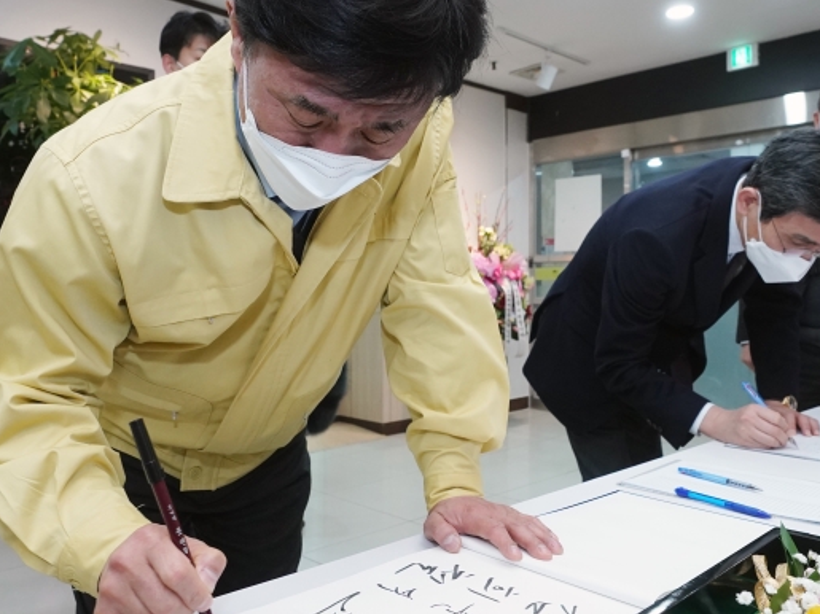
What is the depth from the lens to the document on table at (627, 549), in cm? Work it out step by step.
Edges: (517, 564), (766, 527)
Physical span across the view ≈ 27.8 cm
Span in pixels = √((766 − 517)² + (564 − 527)²) = 252 px
Focal length ≈ 750 px
Depth = focal length × physical span ÷ span in pixels = 750 × 27.8 ÷ 252 = 82.7 cm
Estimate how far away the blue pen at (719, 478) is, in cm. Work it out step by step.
Edges: (678, 469), (760, 489)
Physical span across the view ≈ 12.8 cm
Span in pixels = √((760 − 678)² + (489 − 469)²) = 84 px
Depth = focal length × physical span ÷ span in pixels = 750 × 12.8 ÷ 84 = 114.3 cm
